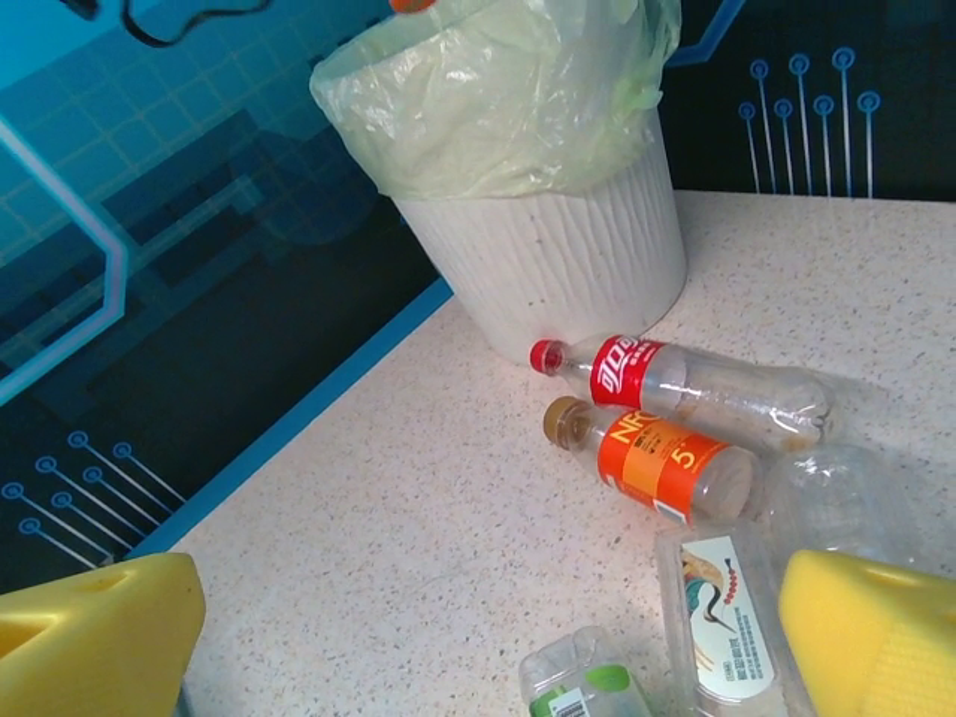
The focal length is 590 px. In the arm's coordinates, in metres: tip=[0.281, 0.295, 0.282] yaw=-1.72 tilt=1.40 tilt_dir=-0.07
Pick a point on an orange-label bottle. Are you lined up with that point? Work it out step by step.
Orange-label bottle: pixel (657, 456)
Spot straight below the gripper: below the picture
Gap right in the picture ≈ 0.024 m
Gap up in the picture ≈ 0.197 m
Picture right, in the arm's axes = (cos(yaw), sin(yaw)) = (cos(-1.72), sin(-1.72)) = (-0.149, -0.989)
Picture up, in the arm's axes = (-sin(yaw), cos(yaw)) = (0.989, -0.149)
Move = gap right × picture right + gap up × picture up = 0.024 × (-0.149, -0.989) + 0.197 × (0.989, -0.149) = (0.191, -0.053) m
New position = tip + move = (0.281, 0.295) + (0.191, -0.053) = (0.472, 0.242) m
Distance to move = √(0.191² + (-0.053)²) = 0.198 m
Lined up (within 0.02 m)? 0.198 ≥ 0.02, so no
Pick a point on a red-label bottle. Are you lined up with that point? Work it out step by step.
Red-label bottle: pixel (657, 374)
Spot straight below the gripper: below the picture
Gap right in the picture ≈ 0.041 m
Gap up in the picture ≈ 0.269 m
Picture right, in the arm's axes = (cos(yaw), sin(yaw)) = (cos(-1.72), sin(-1.72)) = (-0.149, -0.989)
Picture up, in the arm's axes = (-sin(yaw), cos(yaw)) = (0.989, -0.149)
Move = gap right × picture right + gap up × picture up = 0.041 × (-0.149, -0.989) + 0.269 × (0.989, -0.149) = (0.260, -0.081) m
New position = tip + move = (0.281, 0.295) + (0.260, -0.081) = (0.541, 0.214) m
Distance to move = √(0.260² + (-0.081)²) = 0.272 m
Lined up (within 0.02 m)? 0.272 ≥ 0.02, so no
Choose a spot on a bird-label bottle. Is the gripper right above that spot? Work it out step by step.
Bird-label bottle: pixel (732, 613)
Spot straight below the gripper: below the picture
Gap right in the picture ≈ 0.034 m
Gap up in the picture ≈ 0.094 m
Picture right, in the arm's axes = (cos(yaw), sin(yaw)) = (cos(-1.72), sin(-1.72)) = (-0.149, -0.989)
Picture up, in the arm's axes = (-sin(yaw), cos(yaw)) = (0.989, -0.149)
Move = gap right × picture right + gap up × picture up = 0.034 × (-0.149, -0.989) + 0.094 × (0.989, -0.149) = (0.088, -0.048) m
New position = tip + move = (0.281, 0.295) + (0.088, -0.048) = (0.369, 0.247) m
Distance to move = √(0.088² + (-0.048)²) = 0.100 m
Lined up (within 0.02 m)? 0.100 ≥ 0.02, so no
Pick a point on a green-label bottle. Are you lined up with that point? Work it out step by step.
Green-label bottle: pixel (590, 687)
Spot straight below the gripper: below the picture
Gap right in the picture ≈ -0.040 m
Gap up in the picture ≈ 0.075 m
Picture right, in the arm's axes = (cos(yaw), sin(yaw)) = (cos(-1.72), sin(-1.72)) = (-0.149, -0.989)
Picture up, in the arm's axes = (-sin(yaw), cos(yaw)) = (0.989, -0.149)
Move = gap right × picture right + gap up × picture up = -0.040 × (-0.149, -0.989) + 0.075 × (0.989, -0.149) = (0.080, 0.028) m
New position = tip + move = (0.281, 0.295) + (0.080, 0.028) = (0.361, 0.323) m
Distance to move = √(0.080² + 0.028²) = 0.085 m
Lined up (within 0.02 m)? 0.085 ≥ 0.02, so no
